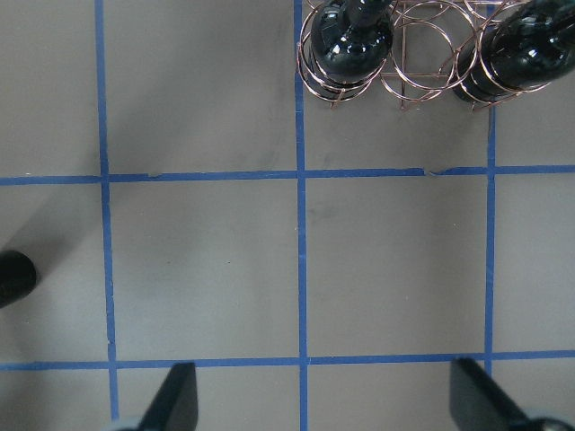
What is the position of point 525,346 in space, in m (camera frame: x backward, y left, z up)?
(-0.535, -0.300, -0.173)

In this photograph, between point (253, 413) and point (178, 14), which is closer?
point (178, 14)

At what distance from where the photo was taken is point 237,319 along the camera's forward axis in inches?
20.89

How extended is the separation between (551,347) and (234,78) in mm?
529

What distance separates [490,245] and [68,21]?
1.943ft

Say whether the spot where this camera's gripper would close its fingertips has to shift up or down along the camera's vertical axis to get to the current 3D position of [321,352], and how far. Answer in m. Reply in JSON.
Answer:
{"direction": "down", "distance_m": 0.120}

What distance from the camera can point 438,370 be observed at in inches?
21.11

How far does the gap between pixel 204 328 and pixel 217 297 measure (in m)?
0.043

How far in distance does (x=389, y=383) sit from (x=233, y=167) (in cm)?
34.3

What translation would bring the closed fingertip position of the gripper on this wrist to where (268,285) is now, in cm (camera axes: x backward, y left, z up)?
(-36.8, 4.2, -3.3)

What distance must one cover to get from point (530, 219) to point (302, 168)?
296 millimetres

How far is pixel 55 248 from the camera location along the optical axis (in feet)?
1.715

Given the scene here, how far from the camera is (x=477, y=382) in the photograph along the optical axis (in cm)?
12.5

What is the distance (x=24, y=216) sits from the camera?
0.520 m

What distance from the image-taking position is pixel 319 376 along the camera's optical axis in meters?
0.536

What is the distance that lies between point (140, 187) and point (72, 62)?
0.173m

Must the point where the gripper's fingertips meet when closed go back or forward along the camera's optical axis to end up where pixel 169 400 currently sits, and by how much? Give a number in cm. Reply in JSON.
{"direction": "back", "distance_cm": 4.2}

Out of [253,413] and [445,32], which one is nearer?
[445,32]

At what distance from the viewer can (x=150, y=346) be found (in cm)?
53.2

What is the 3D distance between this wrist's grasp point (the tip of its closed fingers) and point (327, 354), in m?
0.395

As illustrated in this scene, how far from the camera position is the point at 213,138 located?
0.515 m

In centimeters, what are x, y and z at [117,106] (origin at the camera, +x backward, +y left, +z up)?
(-51.1, 21.7, 13.1)

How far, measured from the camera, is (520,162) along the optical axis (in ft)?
1.703

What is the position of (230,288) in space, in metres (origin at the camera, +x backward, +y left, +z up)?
(-0.528, 0.079, -0.097)
